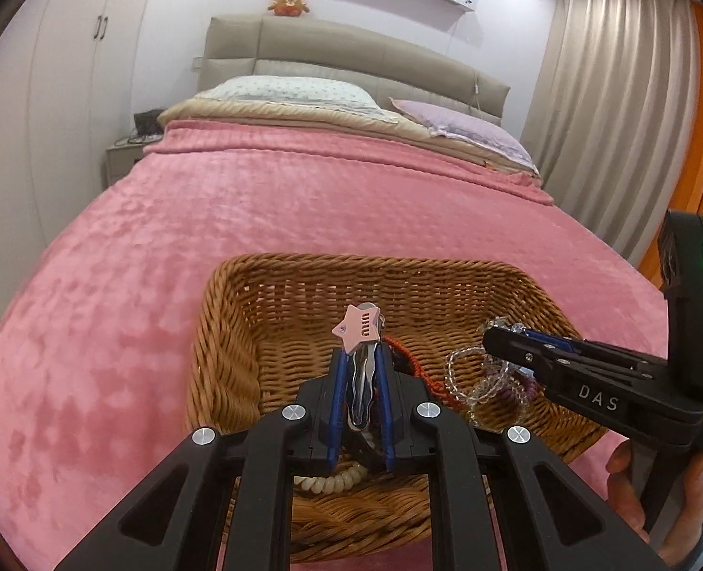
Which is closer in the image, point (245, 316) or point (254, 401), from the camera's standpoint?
point (254, 401)

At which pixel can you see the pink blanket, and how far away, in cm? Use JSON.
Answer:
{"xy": [267, 205], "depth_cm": 42.6}

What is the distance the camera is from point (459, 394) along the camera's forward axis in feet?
0.616

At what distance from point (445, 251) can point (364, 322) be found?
32.1 cm

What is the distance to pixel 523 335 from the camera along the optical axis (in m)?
0.156

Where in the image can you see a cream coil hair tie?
(333,483)

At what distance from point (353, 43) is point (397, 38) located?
301 millimetres

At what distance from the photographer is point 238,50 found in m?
1.052

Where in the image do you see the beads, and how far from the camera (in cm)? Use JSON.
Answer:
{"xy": [478, 382], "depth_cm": 20.5}

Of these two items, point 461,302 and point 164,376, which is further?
point 461,302

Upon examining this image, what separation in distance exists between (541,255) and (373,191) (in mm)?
377

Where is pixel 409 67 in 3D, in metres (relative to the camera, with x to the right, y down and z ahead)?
(0.313, -1.235, 1.305)

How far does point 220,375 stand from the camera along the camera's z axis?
0.445 feet

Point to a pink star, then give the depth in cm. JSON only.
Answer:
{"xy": [357, 333], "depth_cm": 12.8}

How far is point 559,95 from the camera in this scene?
1.434m

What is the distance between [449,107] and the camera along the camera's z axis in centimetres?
148.4

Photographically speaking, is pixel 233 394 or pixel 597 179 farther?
pixel 597 179

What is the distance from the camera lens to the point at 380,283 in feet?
0.767

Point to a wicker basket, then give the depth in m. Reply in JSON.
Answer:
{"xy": [249, 329], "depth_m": 0.205}

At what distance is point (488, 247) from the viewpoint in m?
0.470

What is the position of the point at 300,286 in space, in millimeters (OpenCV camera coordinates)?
(-38, 1, 217)

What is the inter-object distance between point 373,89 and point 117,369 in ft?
5.355
